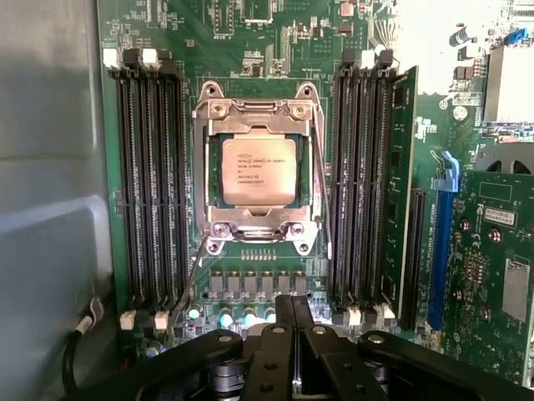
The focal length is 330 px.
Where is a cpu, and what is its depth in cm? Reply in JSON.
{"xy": [259, 170], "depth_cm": 19.1}
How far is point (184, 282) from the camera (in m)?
0.206
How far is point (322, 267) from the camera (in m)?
0.210
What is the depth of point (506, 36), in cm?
19.2
